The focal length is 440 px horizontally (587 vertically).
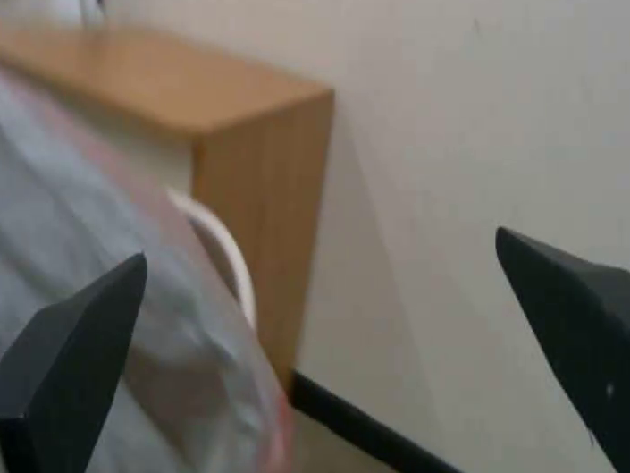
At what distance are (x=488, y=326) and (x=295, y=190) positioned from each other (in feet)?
1.031

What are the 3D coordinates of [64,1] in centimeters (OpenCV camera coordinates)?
(-41.9, -29.5, 69.2)

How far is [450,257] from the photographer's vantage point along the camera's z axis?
2.111ft

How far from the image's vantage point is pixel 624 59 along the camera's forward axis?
0.508m

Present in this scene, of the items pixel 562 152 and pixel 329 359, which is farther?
pixel 329 359

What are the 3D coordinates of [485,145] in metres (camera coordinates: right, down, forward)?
(0.225, -0.091, 0.588)

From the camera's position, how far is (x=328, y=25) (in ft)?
2.079

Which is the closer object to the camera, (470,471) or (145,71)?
(145,71)

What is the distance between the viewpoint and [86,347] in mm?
91

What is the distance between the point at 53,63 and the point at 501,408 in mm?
678

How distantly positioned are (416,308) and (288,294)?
7.78 inches

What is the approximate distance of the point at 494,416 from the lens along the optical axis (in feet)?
2.207

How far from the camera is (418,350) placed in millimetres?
697

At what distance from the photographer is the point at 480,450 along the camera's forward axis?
696mm

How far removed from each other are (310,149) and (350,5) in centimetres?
16.6

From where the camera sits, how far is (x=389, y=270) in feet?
2.254

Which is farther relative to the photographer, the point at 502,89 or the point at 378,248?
the point at 378,248

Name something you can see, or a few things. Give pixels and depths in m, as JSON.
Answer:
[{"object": "nightstand", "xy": [217, 102], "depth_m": 0.443}]
